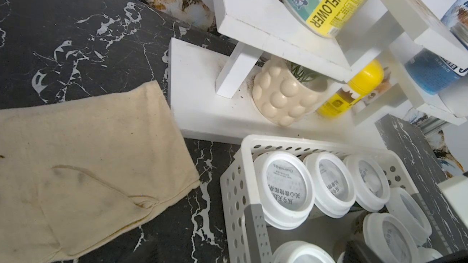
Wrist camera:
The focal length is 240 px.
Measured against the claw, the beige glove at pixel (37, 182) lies left.
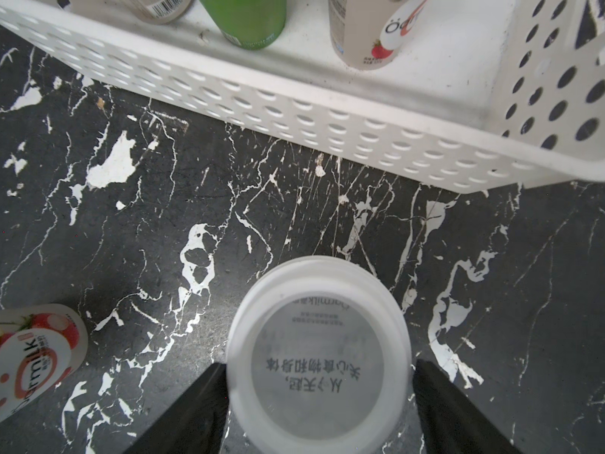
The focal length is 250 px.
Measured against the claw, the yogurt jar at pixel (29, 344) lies left.
